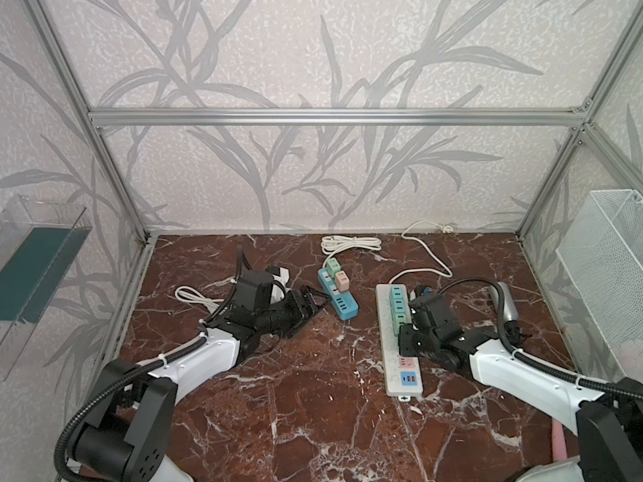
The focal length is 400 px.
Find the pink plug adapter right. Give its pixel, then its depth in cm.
(342, 280), 103.6 cm
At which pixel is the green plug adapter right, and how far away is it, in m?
(333, 267), 1.064 m
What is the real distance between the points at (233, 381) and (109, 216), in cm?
59.0
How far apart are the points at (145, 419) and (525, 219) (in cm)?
119.8
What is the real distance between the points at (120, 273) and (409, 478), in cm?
94.2
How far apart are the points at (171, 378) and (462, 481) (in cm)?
63.4
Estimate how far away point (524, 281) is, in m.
1.142
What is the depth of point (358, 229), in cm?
129.0
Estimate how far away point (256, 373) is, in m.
0.954
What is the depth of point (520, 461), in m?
0.827
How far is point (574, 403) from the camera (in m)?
0.474
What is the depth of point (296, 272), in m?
1.157
